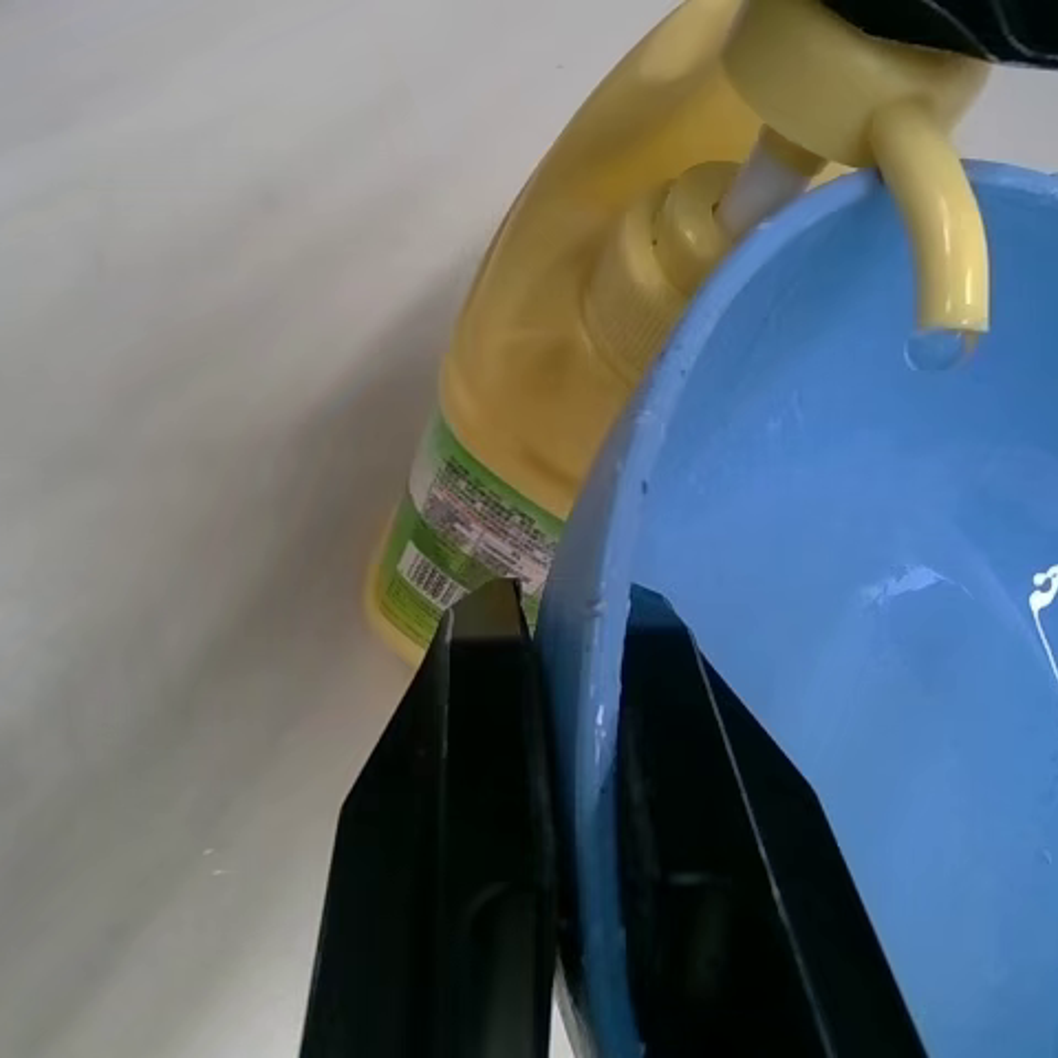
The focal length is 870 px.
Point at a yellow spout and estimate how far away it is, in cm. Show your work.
Position in the image: (924, 175)
Edge pixels: (902, 100), (968, 333)
Apparent size = √((968 − 902)² + (333 − 100)²) = 242 px
True size ≈ 2.4 cm
Distance = focal length × true size ÷ apparent size = 870 × 2.4 ÷ 242 = 8.6 cm
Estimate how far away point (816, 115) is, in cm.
9.0
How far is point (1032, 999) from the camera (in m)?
0.138
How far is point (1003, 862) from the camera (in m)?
0.141
